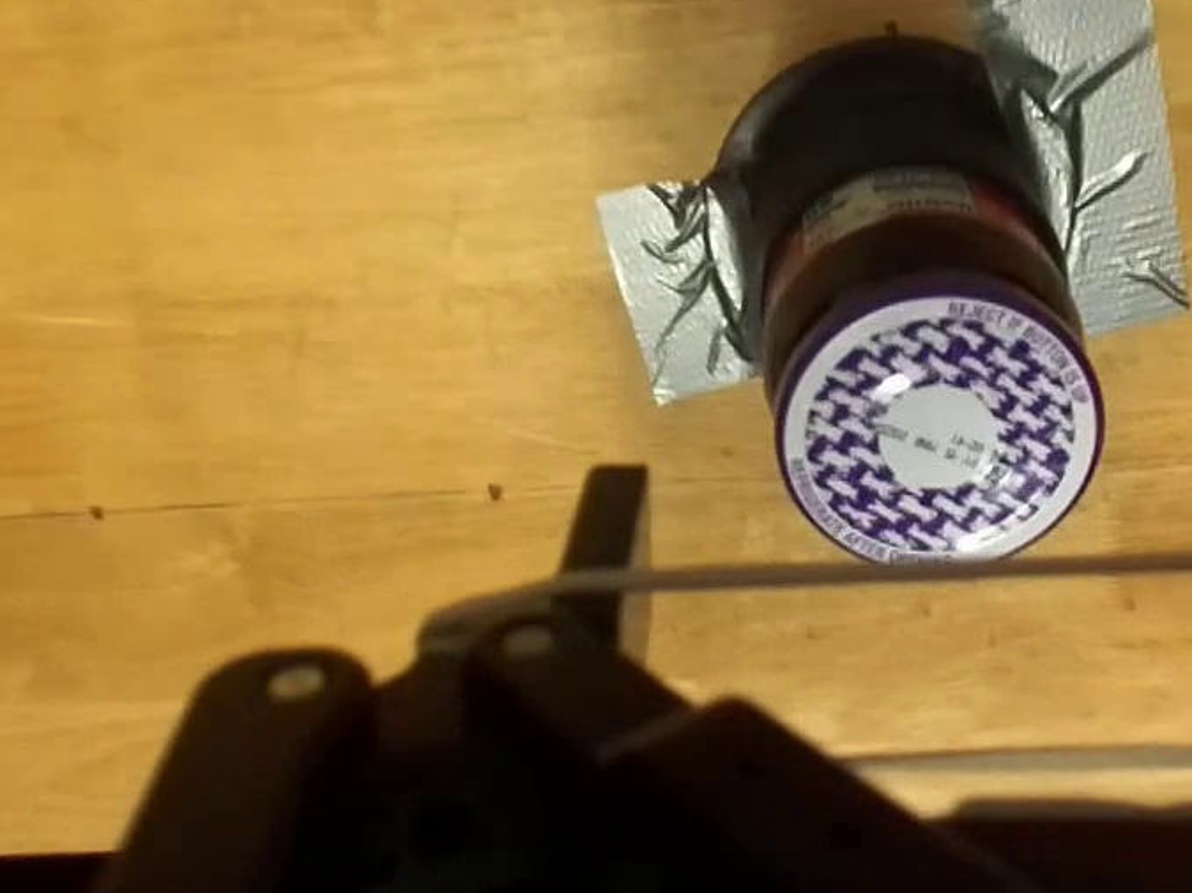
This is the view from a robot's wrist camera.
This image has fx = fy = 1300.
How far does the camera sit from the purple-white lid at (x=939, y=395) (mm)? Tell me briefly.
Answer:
246 mm, roughly.
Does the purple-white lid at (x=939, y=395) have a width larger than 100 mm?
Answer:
no
